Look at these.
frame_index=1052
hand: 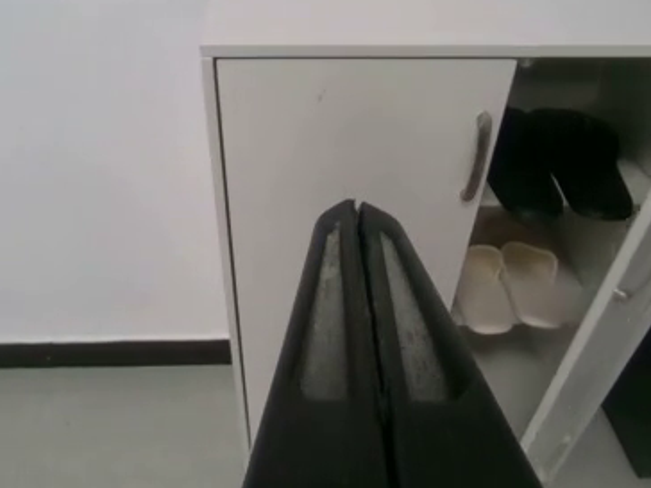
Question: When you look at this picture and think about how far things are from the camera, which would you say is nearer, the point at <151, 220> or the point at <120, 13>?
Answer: the point at <120, 13>

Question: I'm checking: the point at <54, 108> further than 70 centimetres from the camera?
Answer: yes

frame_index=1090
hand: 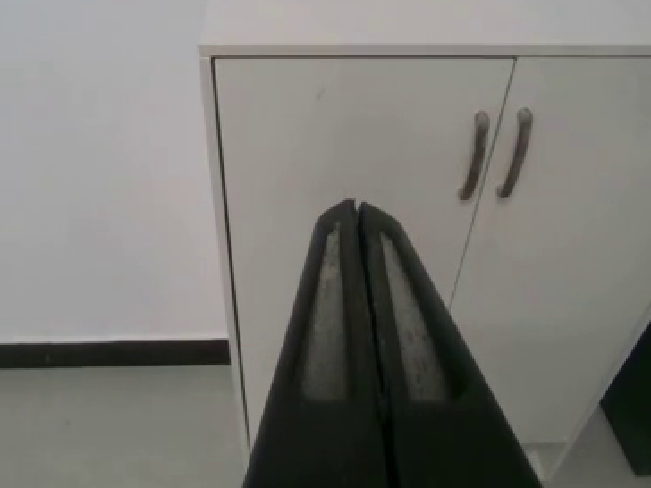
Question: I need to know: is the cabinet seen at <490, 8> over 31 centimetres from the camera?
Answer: yes

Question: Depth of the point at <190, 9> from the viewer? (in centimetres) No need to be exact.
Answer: 79 centimetres

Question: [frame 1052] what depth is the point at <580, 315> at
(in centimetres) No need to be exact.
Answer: 93 centimetres

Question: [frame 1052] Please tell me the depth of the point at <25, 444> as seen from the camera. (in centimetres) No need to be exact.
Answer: 114 centimetres

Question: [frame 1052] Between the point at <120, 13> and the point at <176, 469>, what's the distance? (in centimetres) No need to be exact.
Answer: 82 centimetres

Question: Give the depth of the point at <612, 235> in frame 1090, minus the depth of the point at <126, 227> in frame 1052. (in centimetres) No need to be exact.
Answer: -32 centimetres

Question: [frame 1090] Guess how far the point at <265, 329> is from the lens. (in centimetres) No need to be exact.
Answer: 77 centimetres

